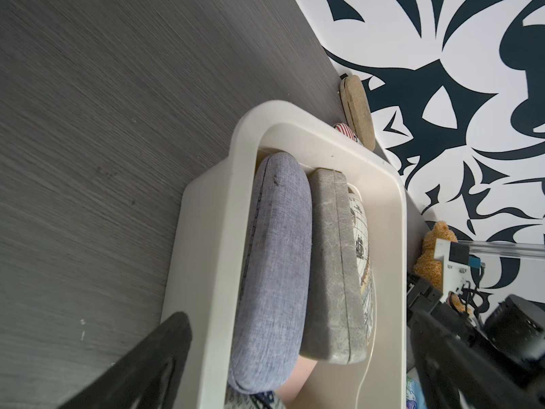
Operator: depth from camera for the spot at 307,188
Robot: around 18.7 centimeters
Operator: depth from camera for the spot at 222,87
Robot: around 31.3 centimeters
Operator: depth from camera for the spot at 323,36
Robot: around 46.1 centimeters
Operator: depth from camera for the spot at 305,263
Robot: around 16.4 centimeters
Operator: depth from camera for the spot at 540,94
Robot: around 37.6 centimeters
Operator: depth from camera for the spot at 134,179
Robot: around 24.9 centimeters
